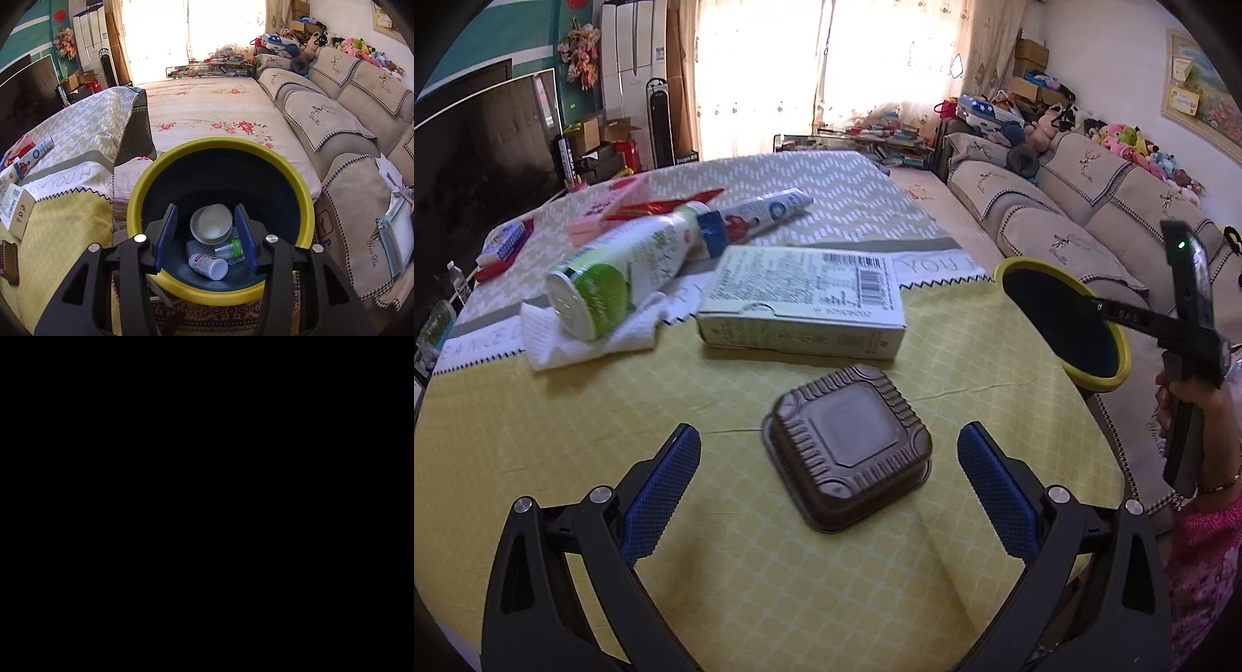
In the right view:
Question: Measure how far point <658, 244> and the toothpaste tube at pixel <767, 212> are from each other. (Unit: centimetres) Leave out the unit.
Answer: 11.5

Question: Can you tell me which is farther away, the toothpaste tube at pixel <767, 212> or the flat printed box at pixel <802, 300>?
Answer: toothpaste tube

Question: I want to know how far the bin at pixel <1066, 316> is from the camera. (Unit: centimetres) Leave out the unit.
Answer: 40.4

Question: Is the upturned brown plastic tray at pixel <846, 445> or is the pink box at pixel <605, 207> the farther one from the camera?
Answer: pink box

Question: Need to know how much deeper point <658, 244> is than the green bottle at pixel <621, 275>. (Unit: centimetres) Leave out the unit.
Answer: 2.7

Question: Range to point <643, 197>? (Unit: centimetres) Leave out the unit.
Answer: 29.6

Question: Can you tell how much farther the camera is from the white paper towel at pixel <585, 347> than from point <915, 505>? (Unit: centimetres) Leave out the unit.
Answer: 2.1

Question: Out of point <784, 138> and point <949, 599>, which is closer in?
Answer: point <949, 599>

